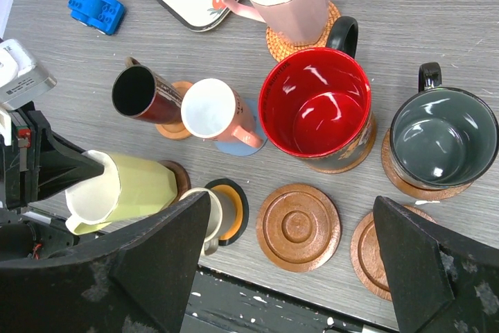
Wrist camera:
Work out how far the gripper fingertips are from the brown coaster located at (298, 221). I need it in m. Tell me briefly.

0.235 metres from the fingertips.

How much more must the gripper move forward for its fingers to be level with the red-lined mug located at (316, 116)? I need it in m. Tell me briefly.

About 0.202 metres.

How far forward along the gripper's pointing direction does the mauve cup located at (149, 109) sit relative to the gripper's fingertips? I need it in m. Tell me briefly.

Close to 0.200 metres.

